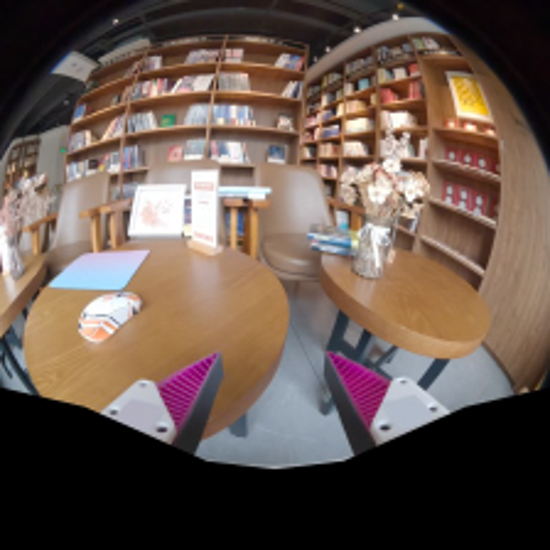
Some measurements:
Tell me which of pixel (239, 261) and pixel (192, 315) is more distant from the lens. Answer: Pixel (239, 261) is the farther one.
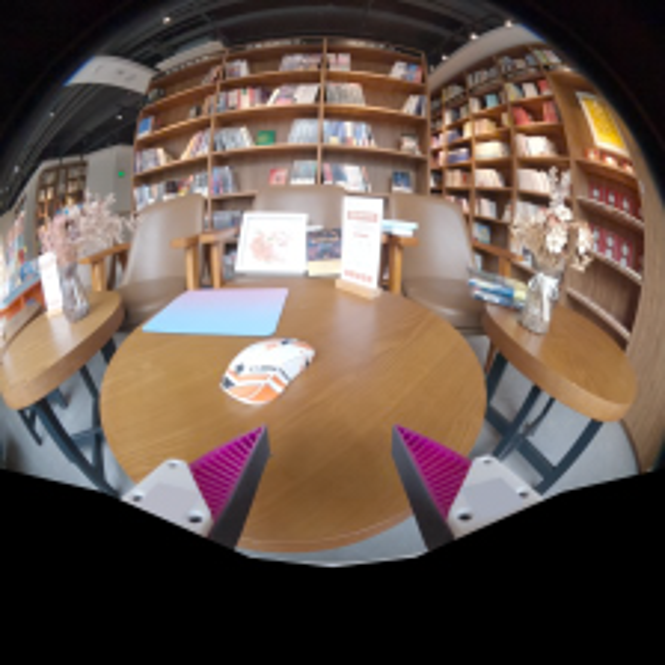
Tell me which of the pale blue rectangular mat seen at (218, 310) and pixel (173, 339) is more distant from the lens. Answer: The pale blue rectangular mat seen at (218, 310) is the farther one.
